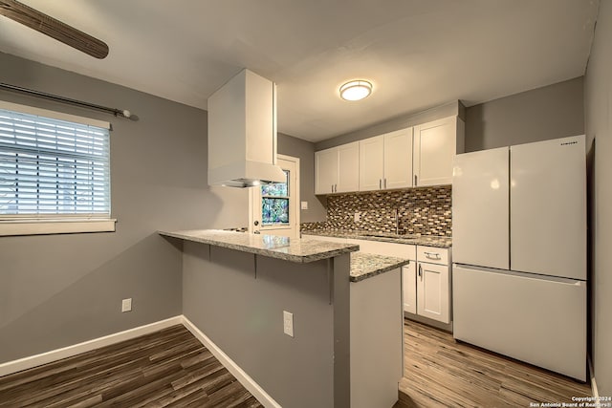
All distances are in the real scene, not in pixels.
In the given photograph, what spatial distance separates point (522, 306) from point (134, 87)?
4003 millimetres

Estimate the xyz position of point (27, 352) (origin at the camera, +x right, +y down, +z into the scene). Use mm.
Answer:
(-2221, 1181, 1979)

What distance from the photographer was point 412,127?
3045 millimetres

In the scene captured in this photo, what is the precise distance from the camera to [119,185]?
237 cm

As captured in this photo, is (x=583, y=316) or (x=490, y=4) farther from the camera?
(x=583, y=316)

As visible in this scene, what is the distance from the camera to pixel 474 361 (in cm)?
208

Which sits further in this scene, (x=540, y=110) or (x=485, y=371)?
(x=540, y=110)

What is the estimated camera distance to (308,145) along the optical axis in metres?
4.23

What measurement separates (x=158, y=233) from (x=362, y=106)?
266 cm

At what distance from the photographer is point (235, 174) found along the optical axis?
84.2 inches

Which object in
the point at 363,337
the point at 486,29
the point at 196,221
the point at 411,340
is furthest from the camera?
the point at 196,221

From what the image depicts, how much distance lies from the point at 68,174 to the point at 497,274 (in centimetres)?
381

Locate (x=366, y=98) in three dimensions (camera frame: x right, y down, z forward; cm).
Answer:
(66, -114, 269)

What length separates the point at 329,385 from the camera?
4.03 feet

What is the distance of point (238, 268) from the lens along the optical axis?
188 centimetres

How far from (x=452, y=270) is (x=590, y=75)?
1872 mm

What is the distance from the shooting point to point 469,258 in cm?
230

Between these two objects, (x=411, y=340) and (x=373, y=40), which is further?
(x=411, y=340)

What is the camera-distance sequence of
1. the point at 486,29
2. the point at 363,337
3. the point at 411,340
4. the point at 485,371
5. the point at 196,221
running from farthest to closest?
the point at 196,221 > the point at 411,340 > the point at 485,371 > the point at 486,29 > the point at 363,337

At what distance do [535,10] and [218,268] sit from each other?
9.25 feet

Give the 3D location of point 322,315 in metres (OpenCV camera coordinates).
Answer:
(0.08, 0.57, 1.26)

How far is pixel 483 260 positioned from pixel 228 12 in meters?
2.75

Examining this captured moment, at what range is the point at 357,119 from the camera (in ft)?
10.8
